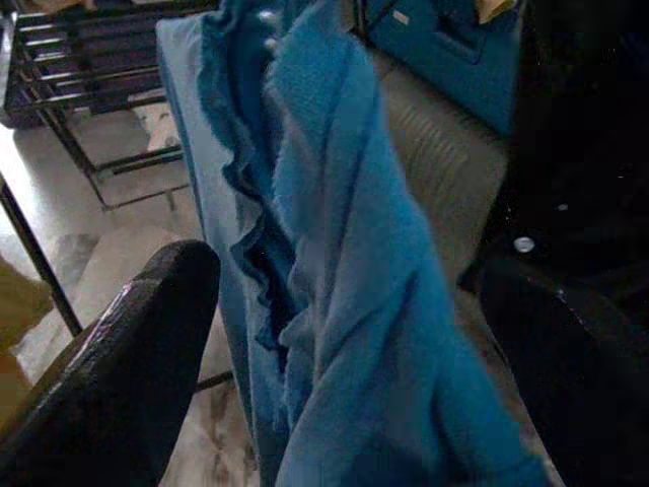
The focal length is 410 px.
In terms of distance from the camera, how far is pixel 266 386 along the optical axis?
107 millimetres

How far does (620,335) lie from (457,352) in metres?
0.03

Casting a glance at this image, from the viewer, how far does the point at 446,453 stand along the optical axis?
0.215 feet

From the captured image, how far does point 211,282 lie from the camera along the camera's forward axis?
9.4cm

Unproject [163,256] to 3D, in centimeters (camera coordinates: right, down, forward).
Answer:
(-3.5, 0.3, 8.6)

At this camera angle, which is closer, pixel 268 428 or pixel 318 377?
pixel 318 377

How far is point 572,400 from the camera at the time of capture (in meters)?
0.07

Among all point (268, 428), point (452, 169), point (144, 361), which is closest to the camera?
point (144, 361)

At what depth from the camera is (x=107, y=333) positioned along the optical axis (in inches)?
2.50

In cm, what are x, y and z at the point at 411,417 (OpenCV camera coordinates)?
(1.3, 2.8, 6.5)

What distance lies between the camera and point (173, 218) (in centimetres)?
102.7

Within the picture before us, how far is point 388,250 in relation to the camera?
6.9 cm

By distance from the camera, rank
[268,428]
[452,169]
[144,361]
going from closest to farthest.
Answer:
1. [144,361]
2. [268,428]
3. [452,169]

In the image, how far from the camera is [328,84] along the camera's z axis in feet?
0.22

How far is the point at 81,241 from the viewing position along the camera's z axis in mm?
970

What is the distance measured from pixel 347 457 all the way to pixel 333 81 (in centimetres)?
6.3

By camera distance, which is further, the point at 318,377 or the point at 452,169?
the point at 452,169

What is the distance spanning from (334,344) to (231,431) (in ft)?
2.53

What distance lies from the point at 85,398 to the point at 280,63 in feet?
0.19

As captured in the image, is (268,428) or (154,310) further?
(268,428)

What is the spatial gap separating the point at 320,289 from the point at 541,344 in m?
0.04

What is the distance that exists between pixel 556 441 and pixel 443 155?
70.6cm

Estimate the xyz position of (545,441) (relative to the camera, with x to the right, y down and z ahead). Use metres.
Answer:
(0.039, 0.037, 0.075)
